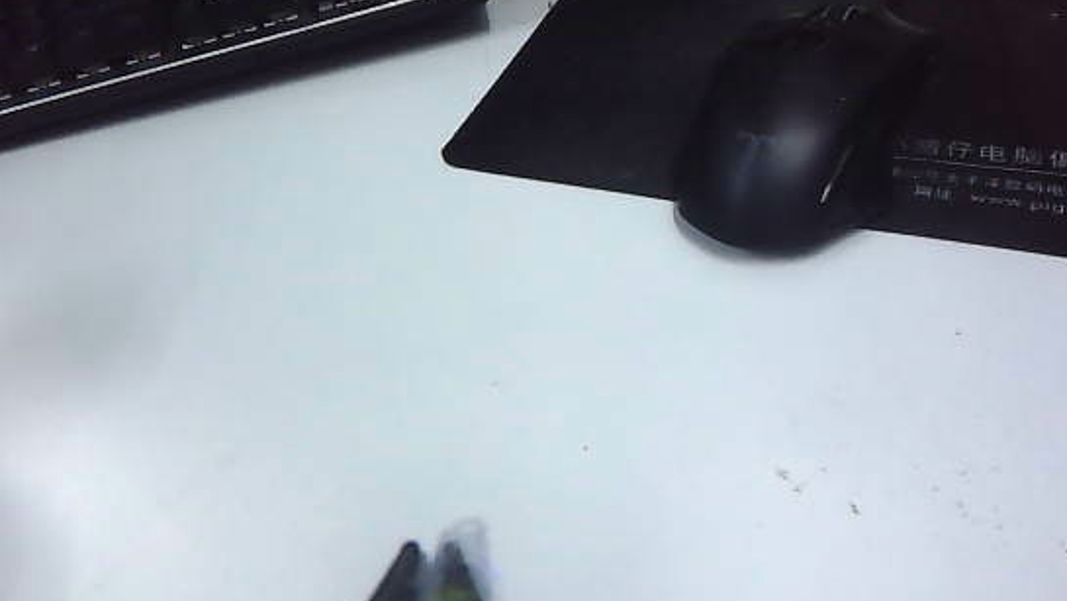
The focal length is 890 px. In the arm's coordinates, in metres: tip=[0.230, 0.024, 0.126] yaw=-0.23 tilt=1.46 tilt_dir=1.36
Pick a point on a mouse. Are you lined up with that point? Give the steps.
Mouse: at (793, 153)
Spot straight below the gripper: below the image
Error right in the image ≈ 0.073 m
Error up in the image ≈ 0.166 m
Image right, in the arm's axes = (cos(yaw), sin(yaw)) = (cos(-0.23), sin(-0.23)) = (0.974, -0.228)
Image up, in the arm's axes = (-sin(yaw), cos(yaw)) = (0.228, 0.974)
Move = error right × image right + error up × image up = 0.073 × (0.974, -0.228) + 0.166 × (0.228, 0.974) = (0.109, 0.145) m
Goal = tip + move = (0.230, 0.024) + (0.109, 0.145) = (0.339, 0.169) m
Distance to move = √(0.109² + 0.145²) = 0.181 m
Lined up (within 0.02 m)? 0.181 ≥ 0.02, so no
